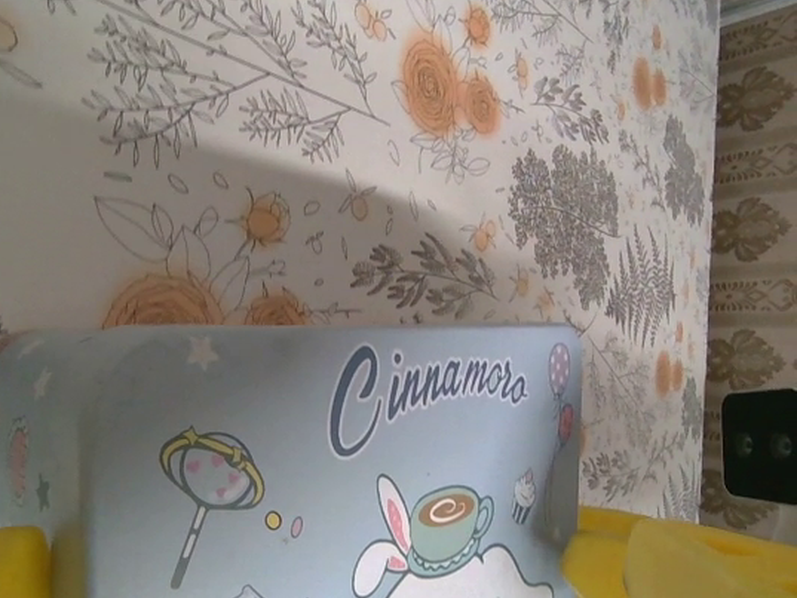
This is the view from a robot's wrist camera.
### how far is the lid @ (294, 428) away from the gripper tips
26 millimeters

